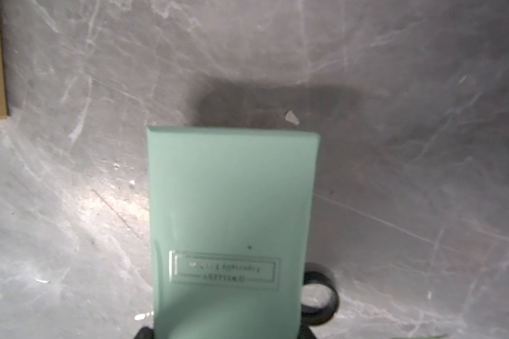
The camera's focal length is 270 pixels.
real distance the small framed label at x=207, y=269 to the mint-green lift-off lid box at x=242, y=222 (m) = 0.018
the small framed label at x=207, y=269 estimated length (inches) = 1.3
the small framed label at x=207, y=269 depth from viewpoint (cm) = 8.4
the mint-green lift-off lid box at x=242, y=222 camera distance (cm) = 8.0
